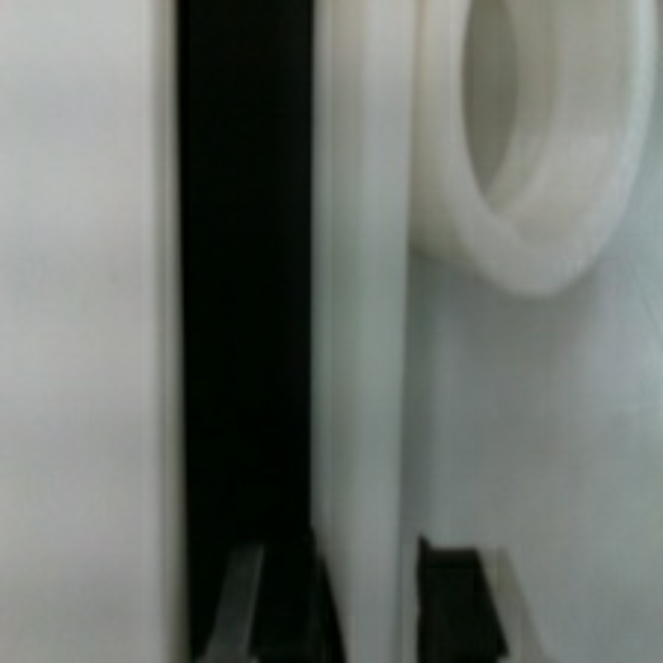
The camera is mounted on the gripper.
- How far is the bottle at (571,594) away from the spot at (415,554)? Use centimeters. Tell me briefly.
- I can't see the bottle here.
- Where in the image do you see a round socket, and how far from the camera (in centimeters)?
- (540,149), 9.1cm
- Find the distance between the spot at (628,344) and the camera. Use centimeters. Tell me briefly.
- Estimated at 10.5cm.
